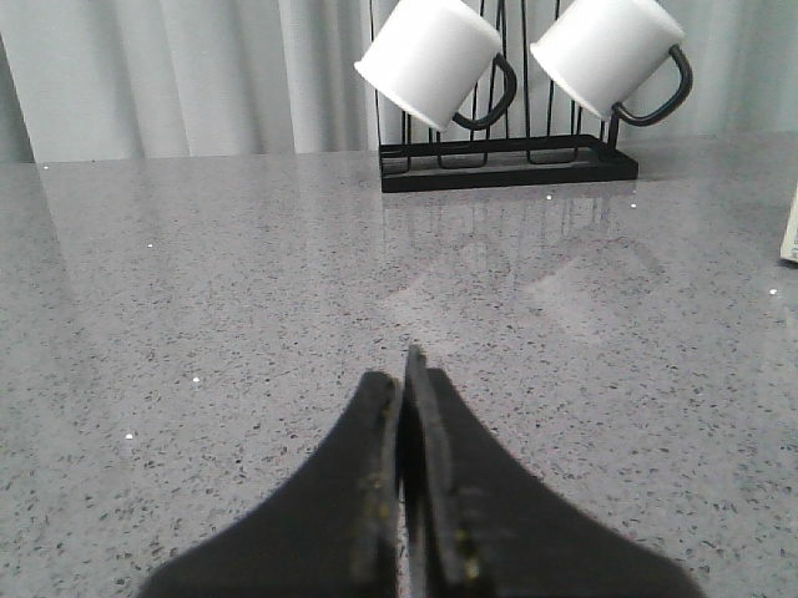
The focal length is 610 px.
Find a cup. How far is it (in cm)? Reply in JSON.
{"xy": [433, 49], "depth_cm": 46.2}
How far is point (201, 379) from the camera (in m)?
0.28
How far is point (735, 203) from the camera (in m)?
0.48
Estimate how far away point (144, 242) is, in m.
0.45
